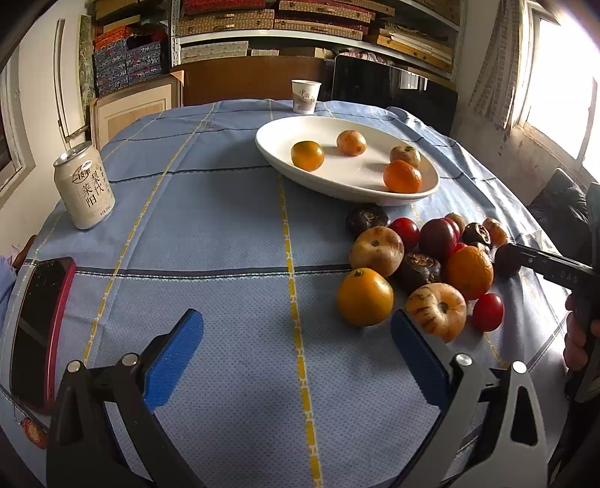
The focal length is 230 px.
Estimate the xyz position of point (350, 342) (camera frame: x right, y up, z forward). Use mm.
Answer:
(35, -63, 141)

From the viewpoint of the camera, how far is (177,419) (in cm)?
9.3

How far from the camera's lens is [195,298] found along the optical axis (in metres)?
0.155

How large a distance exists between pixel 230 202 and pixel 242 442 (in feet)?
0.701

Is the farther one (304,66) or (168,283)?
(304,66)

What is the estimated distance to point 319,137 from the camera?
1.167 ft

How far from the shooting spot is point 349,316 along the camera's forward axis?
13.8cm

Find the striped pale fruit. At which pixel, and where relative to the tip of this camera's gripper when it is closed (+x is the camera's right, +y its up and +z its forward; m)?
(437,311), offset (0.091, -0.007, -0.005)

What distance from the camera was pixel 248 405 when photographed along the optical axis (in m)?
0.107

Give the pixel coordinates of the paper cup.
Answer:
(306, 97)

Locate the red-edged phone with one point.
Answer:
(37,330)

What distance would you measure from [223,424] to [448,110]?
1.904 metres

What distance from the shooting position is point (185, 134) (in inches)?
14.60

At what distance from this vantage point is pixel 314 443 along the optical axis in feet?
0.299

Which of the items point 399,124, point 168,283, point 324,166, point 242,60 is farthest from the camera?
point 242,60

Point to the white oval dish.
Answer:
(427,187)

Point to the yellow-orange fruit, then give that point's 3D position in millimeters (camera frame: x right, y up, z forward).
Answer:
[365, 296], at (41, -29, 132)

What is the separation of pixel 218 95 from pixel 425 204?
1.283 m

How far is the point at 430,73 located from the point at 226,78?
4.538 ft

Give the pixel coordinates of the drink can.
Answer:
[84,187]

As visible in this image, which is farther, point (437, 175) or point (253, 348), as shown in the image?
point (437, 175)

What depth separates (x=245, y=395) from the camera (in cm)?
11.1

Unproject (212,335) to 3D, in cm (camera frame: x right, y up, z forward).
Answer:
(-5.6, -5.8, 13.7)
